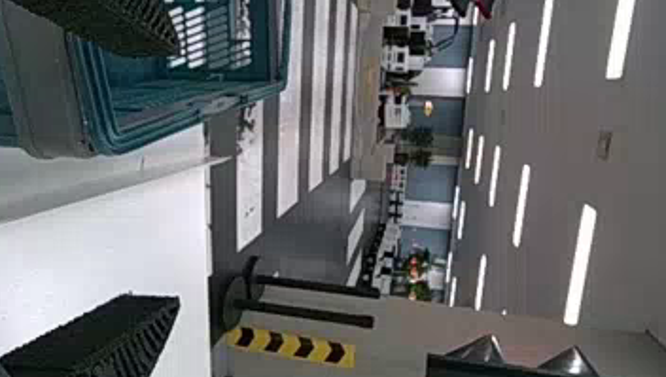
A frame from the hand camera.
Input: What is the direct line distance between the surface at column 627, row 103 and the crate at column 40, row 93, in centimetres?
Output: 406.9
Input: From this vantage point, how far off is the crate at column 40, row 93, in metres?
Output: 0.195
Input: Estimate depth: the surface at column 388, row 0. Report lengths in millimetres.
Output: 6183
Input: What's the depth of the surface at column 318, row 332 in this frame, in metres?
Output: 2.625
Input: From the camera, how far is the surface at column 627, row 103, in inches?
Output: 130.0
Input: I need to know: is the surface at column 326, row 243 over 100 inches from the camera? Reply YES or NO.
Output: YES
